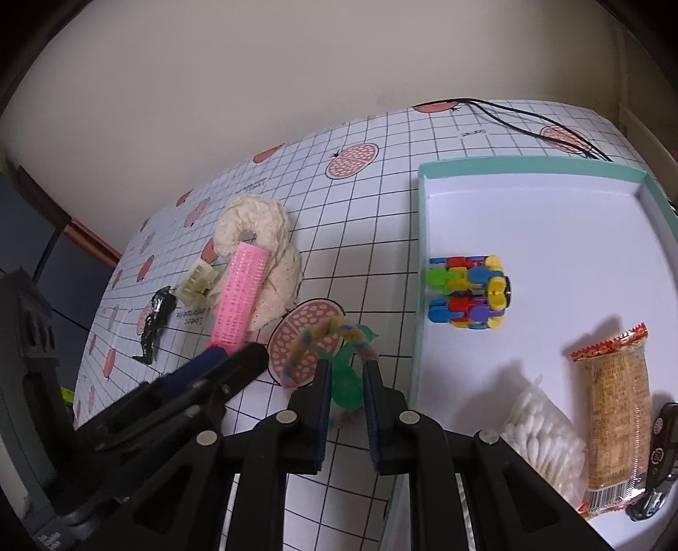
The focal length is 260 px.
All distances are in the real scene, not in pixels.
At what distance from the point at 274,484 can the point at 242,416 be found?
15.1 cm

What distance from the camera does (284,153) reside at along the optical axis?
0.369 meters

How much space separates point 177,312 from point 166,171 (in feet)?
1.631

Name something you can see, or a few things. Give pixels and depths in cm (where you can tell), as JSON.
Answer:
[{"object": "snack packet", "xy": [615, 416]}, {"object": "dark toy car", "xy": [655, 462]}, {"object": "multicoloured link toy", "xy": [466, 293], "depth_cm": 11.8}, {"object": "green toy", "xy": [348, 373], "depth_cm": 13.3}]

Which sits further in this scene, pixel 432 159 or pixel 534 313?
pixel 432 159

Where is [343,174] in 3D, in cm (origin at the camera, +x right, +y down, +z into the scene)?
(-0.1, -13.9, 26.8)

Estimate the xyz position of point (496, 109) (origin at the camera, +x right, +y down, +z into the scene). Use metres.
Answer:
(0.194, -0.241, 0.223)

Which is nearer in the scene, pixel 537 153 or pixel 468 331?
pixel 468 331

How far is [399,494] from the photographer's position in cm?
10.0

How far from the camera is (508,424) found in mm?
88

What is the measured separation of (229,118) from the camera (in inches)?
15.02

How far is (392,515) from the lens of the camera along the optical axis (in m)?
0.093

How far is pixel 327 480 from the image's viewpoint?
0.436 ft

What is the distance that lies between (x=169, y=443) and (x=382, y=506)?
0.387 feet

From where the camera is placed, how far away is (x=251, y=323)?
0.660 ft

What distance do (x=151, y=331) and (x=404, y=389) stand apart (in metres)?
0.294

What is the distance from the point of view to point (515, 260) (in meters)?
0.143

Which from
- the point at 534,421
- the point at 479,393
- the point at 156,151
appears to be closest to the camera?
the point at 534,421
